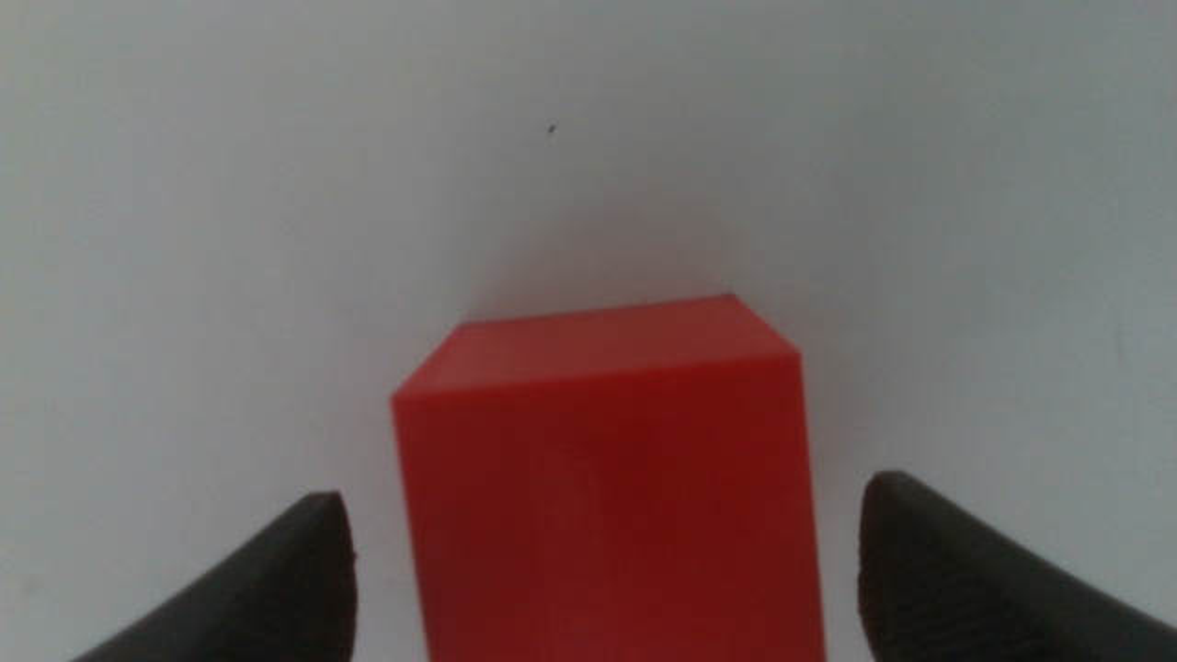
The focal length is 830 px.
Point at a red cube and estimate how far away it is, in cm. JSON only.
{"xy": [607, 486], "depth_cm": 10.7}
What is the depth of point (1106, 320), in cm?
15.5
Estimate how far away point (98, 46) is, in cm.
15.1
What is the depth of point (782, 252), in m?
0.15
